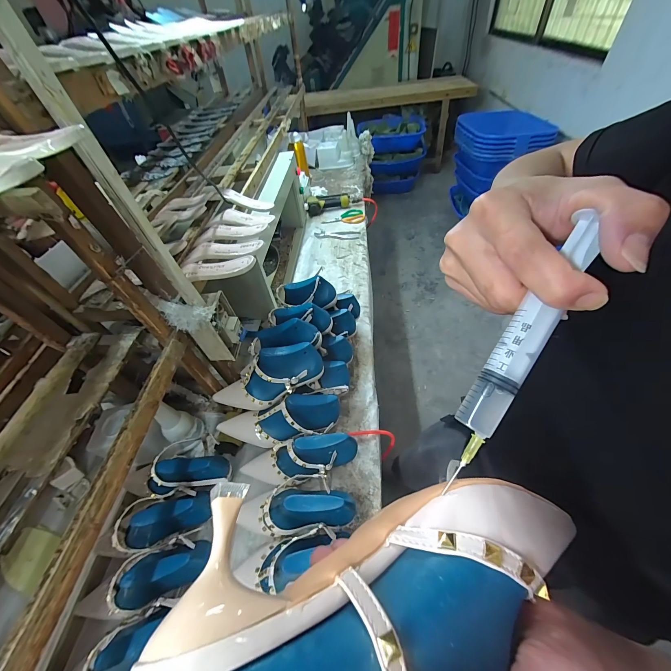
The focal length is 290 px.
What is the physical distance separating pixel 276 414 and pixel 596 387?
1.686ft

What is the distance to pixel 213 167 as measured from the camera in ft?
3.139

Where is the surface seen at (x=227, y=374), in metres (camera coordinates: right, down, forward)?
(-0.261, 0.095, 0.704)

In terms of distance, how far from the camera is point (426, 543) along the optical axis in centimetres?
14.5

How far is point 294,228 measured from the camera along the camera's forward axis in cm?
120.8

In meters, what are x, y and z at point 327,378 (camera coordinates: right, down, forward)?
(-0.019, 0.100, 0.666)

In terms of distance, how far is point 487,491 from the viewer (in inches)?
6.42

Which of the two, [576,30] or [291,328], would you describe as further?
[576,30]

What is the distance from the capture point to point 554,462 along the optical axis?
305mm

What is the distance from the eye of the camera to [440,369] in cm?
146.7

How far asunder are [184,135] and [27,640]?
1539 millimetres

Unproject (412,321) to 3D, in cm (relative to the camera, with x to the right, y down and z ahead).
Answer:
(44.7, -8.2, 169.2)

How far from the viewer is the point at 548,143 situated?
1827 mm

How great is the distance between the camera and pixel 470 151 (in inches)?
73.41

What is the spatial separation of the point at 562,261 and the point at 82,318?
0.722 m

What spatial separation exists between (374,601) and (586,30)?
2.930m

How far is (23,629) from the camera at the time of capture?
0.275 m

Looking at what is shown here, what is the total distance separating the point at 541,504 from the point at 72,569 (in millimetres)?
469

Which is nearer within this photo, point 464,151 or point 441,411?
point 441,411

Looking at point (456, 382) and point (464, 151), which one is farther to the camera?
point (464, 151)

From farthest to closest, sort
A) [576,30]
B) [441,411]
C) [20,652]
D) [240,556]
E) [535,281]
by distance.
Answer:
1. [576,30]
2. [441,411]
3. [240,556]
4. [20,652]
5. [535,281]

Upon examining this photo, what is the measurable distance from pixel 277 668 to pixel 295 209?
126.1cm

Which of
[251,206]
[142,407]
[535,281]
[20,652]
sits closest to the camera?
[535,281]
